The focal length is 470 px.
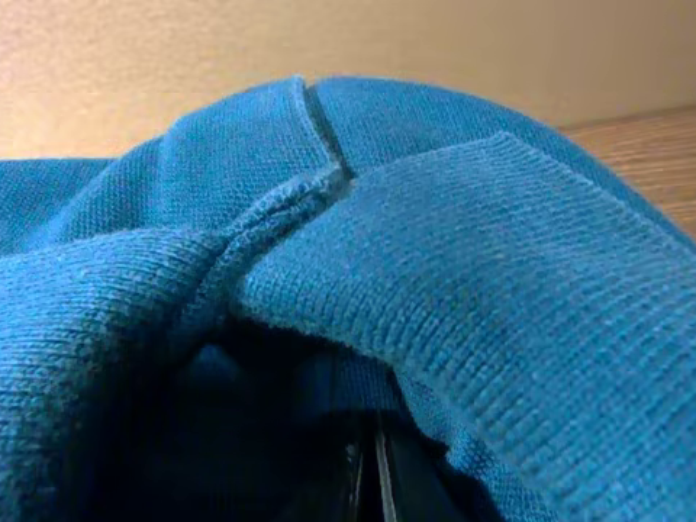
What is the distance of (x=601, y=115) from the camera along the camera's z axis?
250 mm

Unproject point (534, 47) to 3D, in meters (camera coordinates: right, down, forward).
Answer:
(0.090, -0.103, 0.219)

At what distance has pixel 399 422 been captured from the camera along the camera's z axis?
0.077 meters

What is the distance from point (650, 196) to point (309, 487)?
0.231m

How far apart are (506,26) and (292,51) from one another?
0.333 ft

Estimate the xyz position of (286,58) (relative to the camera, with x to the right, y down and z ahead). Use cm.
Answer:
(-3.0, -9.9, 23.1)

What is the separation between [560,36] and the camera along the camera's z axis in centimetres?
21.4

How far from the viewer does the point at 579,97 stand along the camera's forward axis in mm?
241

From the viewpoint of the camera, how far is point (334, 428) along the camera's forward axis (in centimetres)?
8.1

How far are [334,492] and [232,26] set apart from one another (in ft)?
0.710

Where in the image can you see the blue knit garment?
(502, 276)

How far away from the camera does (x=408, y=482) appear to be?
0.063 m

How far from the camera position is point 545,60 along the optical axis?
224 mm

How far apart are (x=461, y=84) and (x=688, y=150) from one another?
125 millimetres

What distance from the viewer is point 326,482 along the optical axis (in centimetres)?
6.4
